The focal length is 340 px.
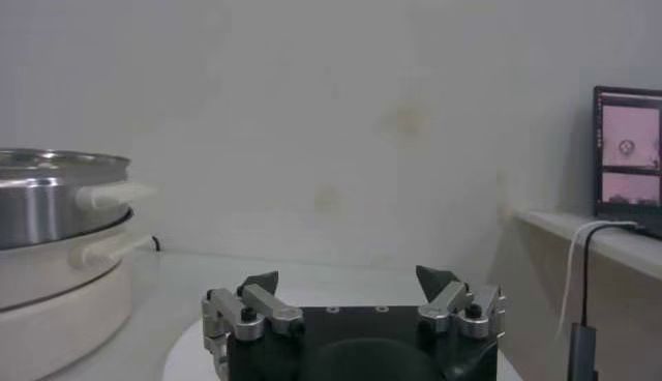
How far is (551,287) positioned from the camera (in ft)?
2.424

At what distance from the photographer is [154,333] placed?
450 millimetres

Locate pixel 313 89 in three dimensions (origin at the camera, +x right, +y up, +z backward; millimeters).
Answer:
(-42, 212, -694)

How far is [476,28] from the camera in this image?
26.21 inches

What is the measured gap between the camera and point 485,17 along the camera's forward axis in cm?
66.2

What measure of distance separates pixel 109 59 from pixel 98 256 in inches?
21.10

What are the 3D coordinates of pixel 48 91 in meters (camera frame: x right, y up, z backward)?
(-0.604, 0.216, -0.716)

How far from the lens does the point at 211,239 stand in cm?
74.6

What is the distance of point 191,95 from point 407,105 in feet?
1.450

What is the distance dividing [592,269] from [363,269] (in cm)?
46.5

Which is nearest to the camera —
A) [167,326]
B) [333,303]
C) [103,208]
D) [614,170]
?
[103,208]

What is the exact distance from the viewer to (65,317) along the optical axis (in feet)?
1.175

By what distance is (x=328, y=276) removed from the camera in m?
0.677

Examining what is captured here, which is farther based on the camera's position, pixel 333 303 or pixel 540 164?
pixel 540 164

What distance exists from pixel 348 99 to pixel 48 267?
54.2 centimetres

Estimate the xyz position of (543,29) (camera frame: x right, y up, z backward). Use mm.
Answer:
(406, 321, -662)

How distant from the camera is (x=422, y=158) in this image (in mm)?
706

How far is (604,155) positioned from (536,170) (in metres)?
0.114

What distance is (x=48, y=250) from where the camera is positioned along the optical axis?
1.091 ft

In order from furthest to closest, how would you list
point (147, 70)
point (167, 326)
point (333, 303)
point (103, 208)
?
1. point (147, 70)
2. point (333, 303)
3. point (167, 326)
4. point (103, 208)

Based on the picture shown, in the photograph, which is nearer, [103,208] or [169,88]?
[103,208]

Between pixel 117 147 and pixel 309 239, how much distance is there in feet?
1.493

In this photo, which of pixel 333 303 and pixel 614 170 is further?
pixel 614 170
